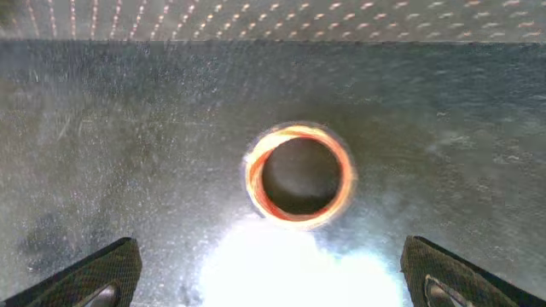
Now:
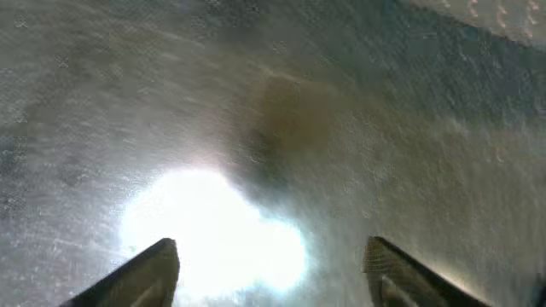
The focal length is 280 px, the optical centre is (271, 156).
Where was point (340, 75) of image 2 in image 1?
[328, 118]
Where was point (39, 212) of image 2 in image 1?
hidden
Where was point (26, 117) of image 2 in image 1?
[102, 207]
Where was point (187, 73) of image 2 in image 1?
[205, 149]
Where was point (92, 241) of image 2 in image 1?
[157, 299]
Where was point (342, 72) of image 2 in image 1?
[329, 116]
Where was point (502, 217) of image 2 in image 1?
[539, 216]
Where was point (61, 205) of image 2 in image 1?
hidden
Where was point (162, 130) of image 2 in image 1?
[194, 197]
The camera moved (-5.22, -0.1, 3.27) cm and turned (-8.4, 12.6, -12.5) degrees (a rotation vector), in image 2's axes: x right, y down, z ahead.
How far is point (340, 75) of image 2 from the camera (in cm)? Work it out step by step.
In image 1: (328, 118)
Lens distortion: small
With the camera's turn undone = (328, 118) rotated by (8.4, -12.6, 12.5) degrees = (278, 83)
Parallax in x = 278 - 340 = -62 px
Pixels from centre = 278 - 271 = 7 px
Depth = (focal length * move right - pixels from centre * move ahead) / parallax = (280 * (-5.22) - 7 * 3.27) / (-62) = (-1461.6 - 22.89) / (-62) = -1484.49 / (-62) = 23.9 cm
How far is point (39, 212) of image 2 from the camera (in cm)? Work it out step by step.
In image 1: hidden, so can't triangulate
Depth ~ 23.1 cm
